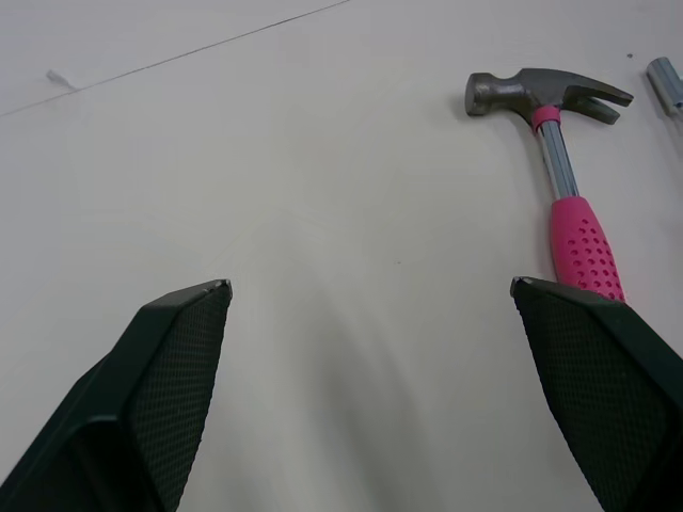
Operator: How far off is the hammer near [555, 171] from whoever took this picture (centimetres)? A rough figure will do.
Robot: 18 cm
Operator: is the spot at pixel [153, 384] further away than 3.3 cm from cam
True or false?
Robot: True
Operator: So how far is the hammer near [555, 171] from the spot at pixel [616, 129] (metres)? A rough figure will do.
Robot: 0.05 m
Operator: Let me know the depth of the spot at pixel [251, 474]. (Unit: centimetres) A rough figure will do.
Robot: 14 cm
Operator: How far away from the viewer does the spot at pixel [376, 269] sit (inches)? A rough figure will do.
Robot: 7 in
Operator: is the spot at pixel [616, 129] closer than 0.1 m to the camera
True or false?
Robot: False
